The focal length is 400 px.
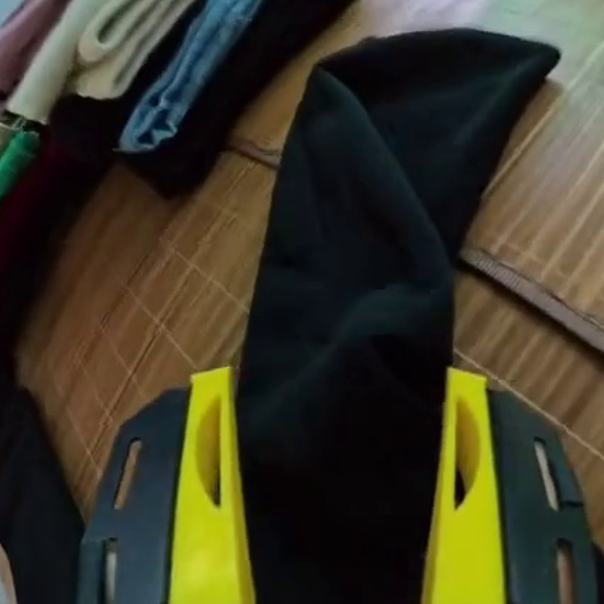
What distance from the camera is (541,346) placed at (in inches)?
7.13

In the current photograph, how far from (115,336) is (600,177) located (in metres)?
0.43

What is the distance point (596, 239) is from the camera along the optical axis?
18.7 cm

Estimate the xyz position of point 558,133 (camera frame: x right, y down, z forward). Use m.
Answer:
(0.163, -0.120, 0.221)

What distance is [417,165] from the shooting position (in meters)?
0.25

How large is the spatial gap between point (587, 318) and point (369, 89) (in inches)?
9.05

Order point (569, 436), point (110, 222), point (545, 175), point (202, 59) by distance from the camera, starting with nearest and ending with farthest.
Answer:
1. point (569, 436)
2. point (545, 175)
3. point (202, 59)
4. point (110, 222)

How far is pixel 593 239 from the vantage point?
18.8 centimetres

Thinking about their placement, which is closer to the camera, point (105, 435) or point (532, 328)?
point (532, 328)

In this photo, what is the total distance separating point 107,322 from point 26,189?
0.28 m

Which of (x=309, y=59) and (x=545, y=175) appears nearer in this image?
(x=545, y=175)

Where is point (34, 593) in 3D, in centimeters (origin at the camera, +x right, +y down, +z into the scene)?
(-29.0, 27.5, 28.2)

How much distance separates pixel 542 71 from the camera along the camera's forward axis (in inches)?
9.26

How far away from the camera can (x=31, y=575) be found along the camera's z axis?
0.29 metres

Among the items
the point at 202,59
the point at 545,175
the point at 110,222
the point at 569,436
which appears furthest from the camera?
the point at 110,222

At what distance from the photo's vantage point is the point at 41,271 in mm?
573

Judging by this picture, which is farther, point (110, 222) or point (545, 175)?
point (110, 222)

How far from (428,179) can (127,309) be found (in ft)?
1.01

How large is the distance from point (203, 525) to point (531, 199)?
0.798 ft

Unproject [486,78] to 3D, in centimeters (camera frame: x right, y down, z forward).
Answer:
(12.7, -17.1, 25.3)

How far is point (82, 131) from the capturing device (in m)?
0.37

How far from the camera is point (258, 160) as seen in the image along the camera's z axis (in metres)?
0.36

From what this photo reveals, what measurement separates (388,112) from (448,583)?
29.7 centimetres
